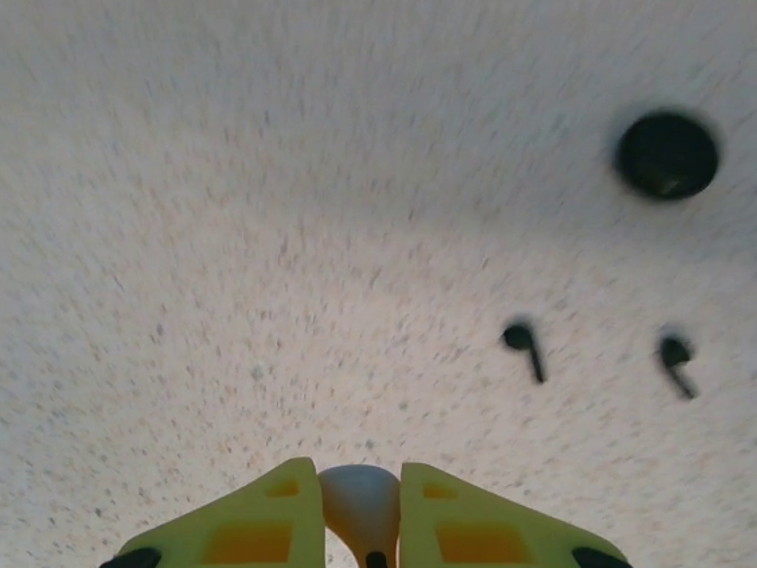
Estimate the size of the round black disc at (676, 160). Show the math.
Physical size ≈ 4.7 cm
Opposite edges: (624, 134), (712, 178)
Size in pixels = sqrt((712 - 624)^2 + (178 - 134)^2) = 98 px
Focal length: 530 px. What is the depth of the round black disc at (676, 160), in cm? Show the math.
Distance from the camera = focal length * physical size / size in pixels = 530 * 4.7 / 98 = 25.4 cm
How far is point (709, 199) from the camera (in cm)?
27.6
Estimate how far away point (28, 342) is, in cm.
31.3
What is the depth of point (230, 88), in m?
0.33
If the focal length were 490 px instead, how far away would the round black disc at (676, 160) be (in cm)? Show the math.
Distance from the camera = focal length * physical size / size in pixels = 490 * 4.7 / 98 = 23.5 cm
